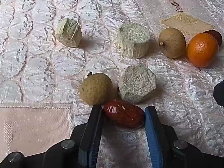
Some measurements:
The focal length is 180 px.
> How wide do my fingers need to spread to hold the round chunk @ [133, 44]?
The span of the round chunk @ [133, 44] from edge to edge is 3.1 centimeters.
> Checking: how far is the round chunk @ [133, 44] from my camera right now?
The round chunk @ [133, 44] has a depth from the camera of 15.0 centimeters.
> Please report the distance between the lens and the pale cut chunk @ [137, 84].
In this image, the depth of the pale cut chunk @ [137, 84] is roughly 12.8 centimeters.
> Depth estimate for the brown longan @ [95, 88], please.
The camera sees the brown longan @ [95, 88] at a depth of 12.0 centimeters.
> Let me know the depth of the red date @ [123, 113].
The red date @ [123, 113] sits 11.8 centimeters from the camera.
